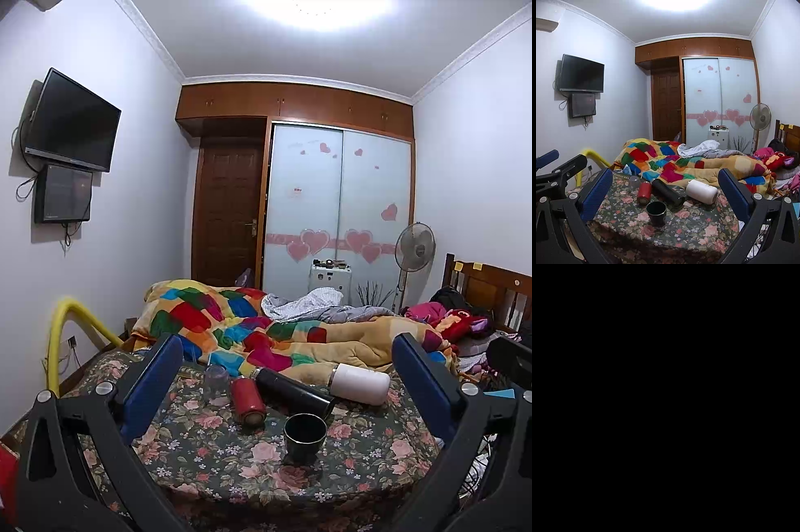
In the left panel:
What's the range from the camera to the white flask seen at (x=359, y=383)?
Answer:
approximately 19.6 inches
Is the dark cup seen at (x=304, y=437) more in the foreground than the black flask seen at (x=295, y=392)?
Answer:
yes
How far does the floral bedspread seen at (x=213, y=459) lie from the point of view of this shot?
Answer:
approximately 14.1 inches
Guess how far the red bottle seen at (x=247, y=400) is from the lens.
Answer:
approximately 18.3 inches
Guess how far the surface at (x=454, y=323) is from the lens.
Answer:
approximately 38.8 inches
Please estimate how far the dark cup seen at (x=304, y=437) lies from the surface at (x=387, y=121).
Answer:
approximately 110.9 inches
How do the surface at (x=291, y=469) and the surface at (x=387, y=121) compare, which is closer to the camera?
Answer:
the surface at (x=291, y=469)
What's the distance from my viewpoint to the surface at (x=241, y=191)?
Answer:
approximately 117.1 inches
